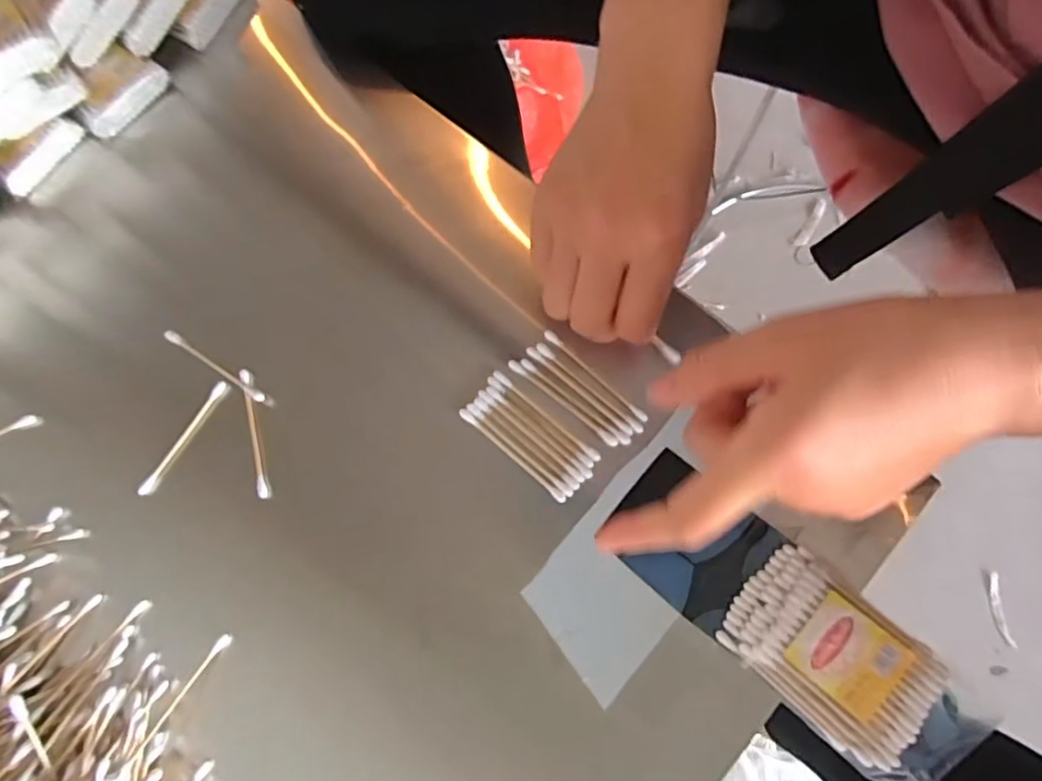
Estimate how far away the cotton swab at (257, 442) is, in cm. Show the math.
Edges: (245, 368), (265, 499)
Physical size ≈ 7.2 cm
Apparent size = √((265 - 245)² + (499 - 368)²) = 133 px
Focal length ≈ 610 px
Depth = focal length · physical size / apparent size = 610 · 7.2 / 133 = 33.0 cm
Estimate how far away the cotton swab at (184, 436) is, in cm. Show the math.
Edges: (226, 383), (141, 496)
Physical size ≈ 7.7 cm
Apparent size = √((226 - 141)² + (496 - 383)²) = 141 px
Depth = focal length · physical size / apparent size = 610 · 7.7 / 141 = 33.3 cm
